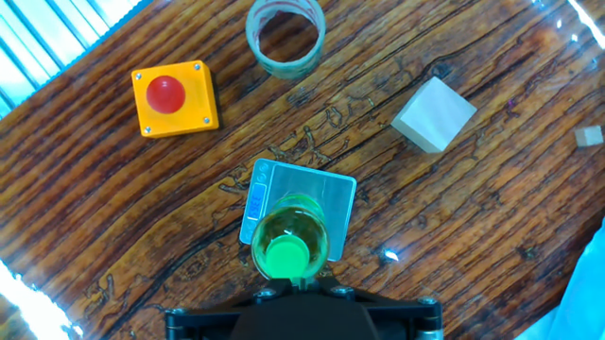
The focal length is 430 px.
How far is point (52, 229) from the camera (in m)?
0.53
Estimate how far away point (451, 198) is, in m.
0.53
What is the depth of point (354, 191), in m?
0.52
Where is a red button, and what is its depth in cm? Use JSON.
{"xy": [164, 90], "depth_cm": 44.6}
